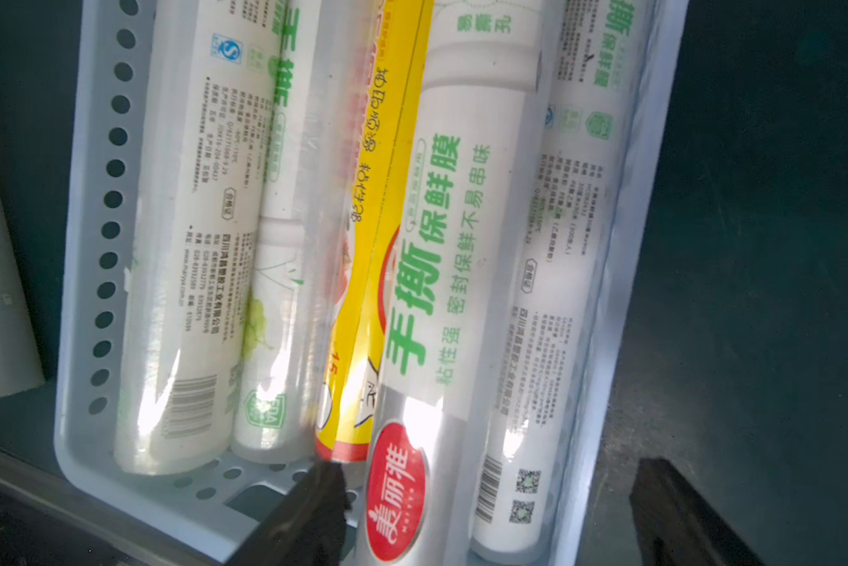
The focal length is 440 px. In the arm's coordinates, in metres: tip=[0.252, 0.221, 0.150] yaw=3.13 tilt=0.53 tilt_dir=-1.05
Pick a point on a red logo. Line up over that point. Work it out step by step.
Red logo: pixel (398, 492)
Spot straight below the gripper: (549, 372)
Gap right in the picture ~ -0.051 m
Gap up in the picture ~ -0.036 m
Picture right, in the arm's axes = (cos(yaw), sin(yaw)) = (cos(3.13), sin(3.13)) = (-1.000, 0.012)
Picture up, in the arm's axes = (-sin(yaw), cos(yaw)) = (-0.012, -1.000)
Move = gap right * picture right + gap up * picture up = -0.051 * (-1.000, 0.012) + (-0.036) * (-0.012, -1.000) = (0.051, 0.035) m
New position = tip + move = (0.252, 0.221) + (0.051, 0.035) = (0.303, 0.256) m
Distance to move = sqrt(0.051**2 + 0.035**2) = 0.062 m
Lined up already (within 0.02 m)? 0.062 >= 0.02, so no
